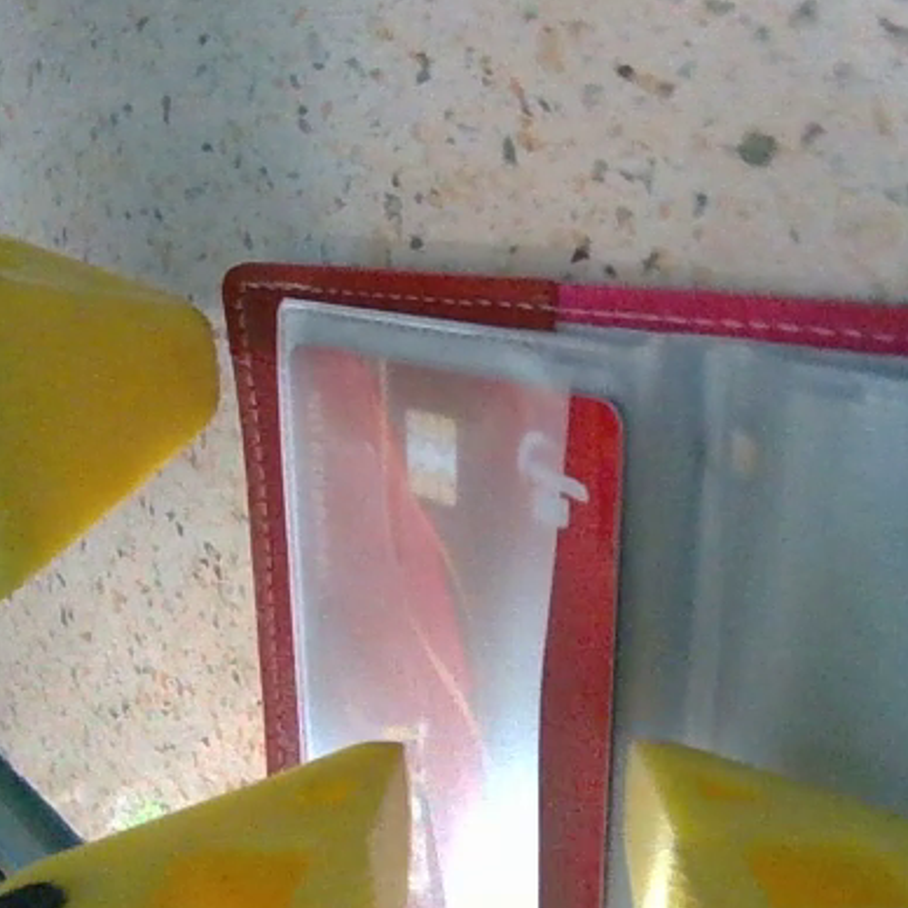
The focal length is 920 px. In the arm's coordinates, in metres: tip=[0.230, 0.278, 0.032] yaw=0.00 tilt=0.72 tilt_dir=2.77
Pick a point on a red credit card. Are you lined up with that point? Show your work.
Red credit card: at (452, 558)
Going straight down, the gripper lands at: (621, 716)
Error right in the image ~ -0.025 m
Error up in the image ~ 0.014 m
Image right, in the arm's axes = (cos(yaw), sin(yaw)) = (cos(0.00), sin(0.00)) = (1.000, 0.000)
Image up, in the arm's axes = (-sin(yaw), cos(yaw)) = (0.000, 1.000)
Move = error right * image right + error up * image up = -0.025 * (1.000, 0.000) + 0.014 * (0.000, 1.000) = (-0.025, 0.014) m
Target = tip + move = (0.230, 0.278) + (-0.025, 0.014) = (0.205, 0.292) m
Length of the move = sqrt((-0.025)**2 + 0.014**2) = 0.029 m
Lined up (within 0.02 m)? 0.029 >= 0.02, so no
